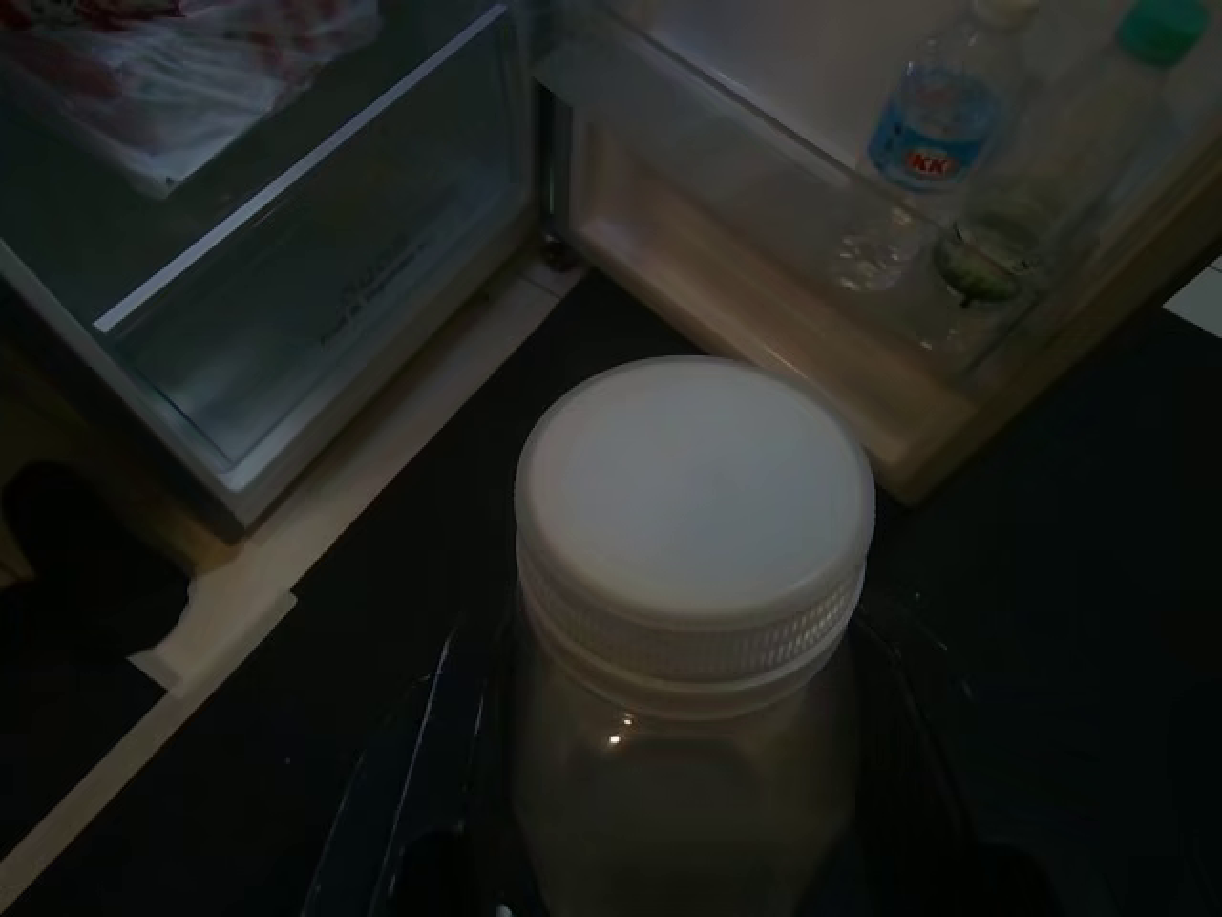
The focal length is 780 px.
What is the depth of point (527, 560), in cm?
7.4
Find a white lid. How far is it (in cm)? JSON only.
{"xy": [697, 495], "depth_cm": 7.4}
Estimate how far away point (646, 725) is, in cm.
7.5
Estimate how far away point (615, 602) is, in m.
0.066
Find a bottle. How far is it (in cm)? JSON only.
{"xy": [951, 104], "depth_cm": 28.1}
